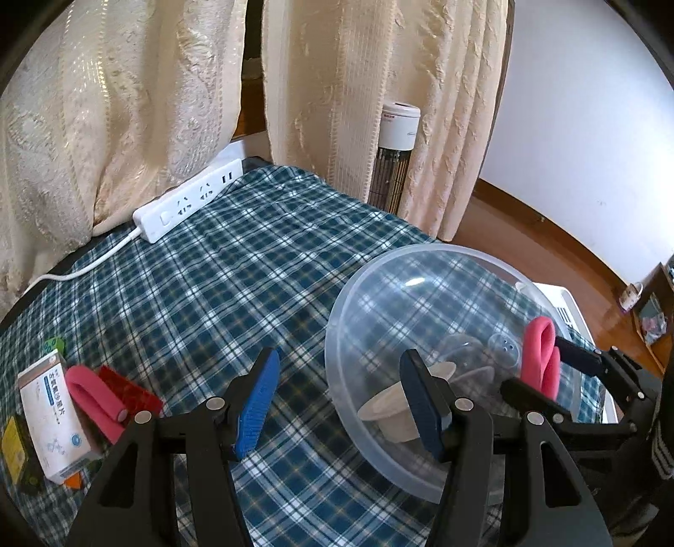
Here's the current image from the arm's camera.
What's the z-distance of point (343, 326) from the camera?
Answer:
Roughly 17.6 centimetres from the viewpoint.
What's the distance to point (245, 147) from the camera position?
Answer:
43.7 centimetres or so.
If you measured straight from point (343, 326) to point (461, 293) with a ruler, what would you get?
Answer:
Just about 14.1 centimetres.
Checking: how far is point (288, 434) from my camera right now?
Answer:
Point (288, 434) sits about 14.9 centimetres away.
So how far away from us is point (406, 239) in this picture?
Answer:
I'd say 29.1 centimetres.
